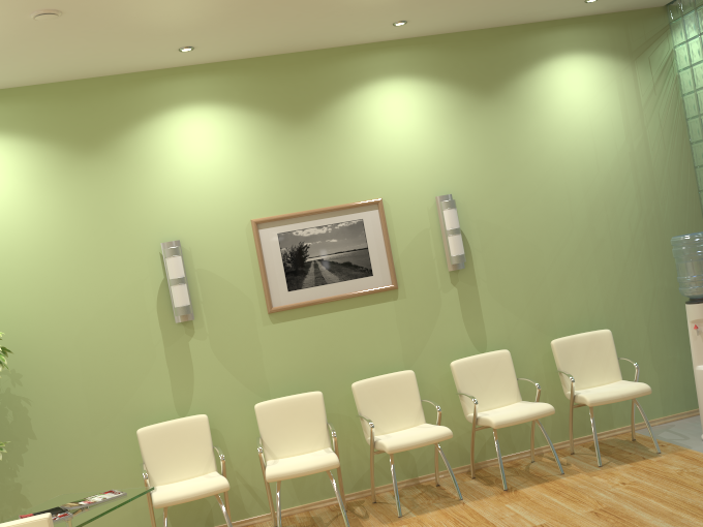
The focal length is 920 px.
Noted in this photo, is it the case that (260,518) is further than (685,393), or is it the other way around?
(685,393)

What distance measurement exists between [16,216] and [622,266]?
4592 mm

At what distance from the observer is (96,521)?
6.47 m

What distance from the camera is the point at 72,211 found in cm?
650

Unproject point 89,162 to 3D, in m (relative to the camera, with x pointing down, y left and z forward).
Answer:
(-0.71, 1.84, 6.53)

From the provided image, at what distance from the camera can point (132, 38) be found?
574cm

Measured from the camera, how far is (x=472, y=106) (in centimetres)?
709

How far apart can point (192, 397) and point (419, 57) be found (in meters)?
3.06

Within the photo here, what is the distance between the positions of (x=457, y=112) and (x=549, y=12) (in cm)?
103

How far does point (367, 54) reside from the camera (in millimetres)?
6942

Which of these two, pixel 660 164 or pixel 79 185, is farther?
pixel 660 164

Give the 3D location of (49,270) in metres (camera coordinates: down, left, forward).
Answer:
(0.05, 2.09, 6.46)

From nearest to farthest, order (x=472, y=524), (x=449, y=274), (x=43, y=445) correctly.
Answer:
(x=472, y=524) < (x=43, y=445) < (x=449, y=274)

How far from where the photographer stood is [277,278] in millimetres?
6759

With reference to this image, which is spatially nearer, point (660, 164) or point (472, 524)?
point (472, 524)

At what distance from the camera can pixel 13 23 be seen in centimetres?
505

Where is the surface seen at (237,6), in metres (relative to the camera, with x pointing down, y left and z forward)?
(-1.51, 0.67, 5.44)

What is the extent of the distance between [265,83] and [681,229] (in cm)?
356

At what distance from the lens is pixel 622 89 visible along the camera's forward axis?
7.34m

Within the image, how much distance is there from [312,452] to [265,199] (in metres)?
1.85

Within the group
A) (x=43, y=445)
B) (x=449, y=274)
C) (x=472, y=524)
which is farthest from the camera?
(x=449, y=274)

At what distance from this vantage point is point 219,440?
6648 millimetres

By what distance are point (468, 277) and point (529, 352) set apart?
0.77m
